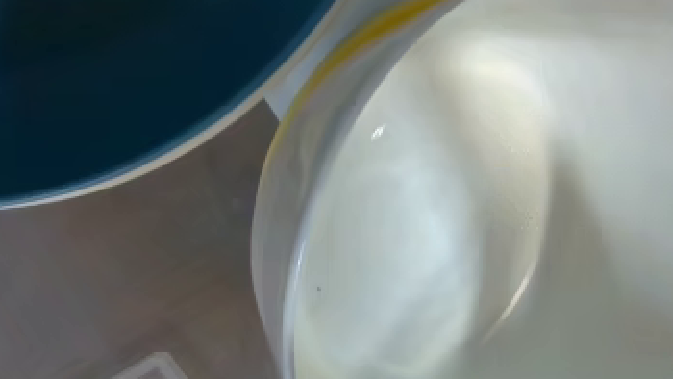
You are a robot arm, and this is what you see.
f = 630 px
Is point 183,118 farther from the camera than point 112,291, or is it the other way around? Tell me briefly.
=> Comparing point 183,118 with point 112,291, the object at greater depth is point 112,291.
Is point 158,226 farther from the camera than point 397,279, or is it the other way around? Tell me briefly.
=> Comparing point 158,226 with point 397,279, the object at greater depth is point 158,226.
Is point 156,276 farther from the camera than point 585,77, or is it the other way around? Tell me briefly.
=> Comparing point 156,276 with point 585,77, the object at greater depth is point 156,276.
